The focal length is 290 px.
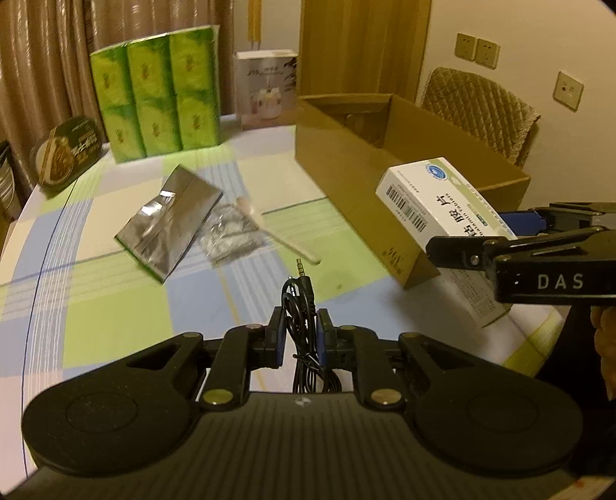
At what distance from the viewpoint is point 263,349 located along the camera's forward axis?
97mm

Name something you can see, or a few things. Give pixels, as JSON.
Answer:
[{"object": "black audio cable", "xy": [300, 304]}, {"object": "matt brown cardboard box", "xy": [389, 154]}]

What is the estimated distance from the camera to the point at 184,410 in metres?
0.05

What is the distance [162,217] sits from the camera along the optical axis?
32.3cm

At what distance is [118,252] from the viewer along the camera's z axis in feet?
1.12

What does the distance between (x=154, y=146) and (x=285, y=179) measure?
30.3 cm

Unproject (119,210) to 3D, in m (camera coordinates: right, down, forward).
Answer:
(-0.306, -0.058, 0.407)

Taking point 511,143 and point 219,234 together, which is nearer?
point 219,234

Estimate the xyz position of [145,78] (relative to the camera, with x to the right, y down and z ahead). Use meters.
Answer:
(-0.299, -0.317, 0.418)

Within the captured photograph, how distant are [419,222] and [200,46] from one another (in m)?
0.50

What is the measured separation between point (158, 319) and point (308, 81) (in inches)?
29.75

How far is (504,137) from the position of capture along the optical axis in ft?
2.05

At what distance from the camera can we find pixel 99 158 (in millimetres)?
537

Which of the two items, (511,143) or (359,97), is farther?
(511,143)

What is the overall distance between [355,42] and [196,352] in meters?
0.93

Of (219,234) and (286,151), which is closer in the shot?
(219,234)

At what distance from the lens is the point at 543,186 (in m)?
0.61

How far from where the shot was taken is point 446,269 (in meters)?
0.16
